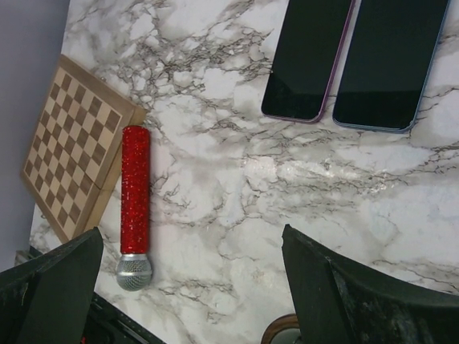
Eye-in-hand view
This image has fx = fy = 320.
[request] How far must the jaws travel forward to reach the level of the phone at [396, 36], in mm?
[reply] 203mm.
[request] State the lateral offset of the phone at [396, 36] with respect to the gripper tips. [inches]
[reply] 7.0in to the right.
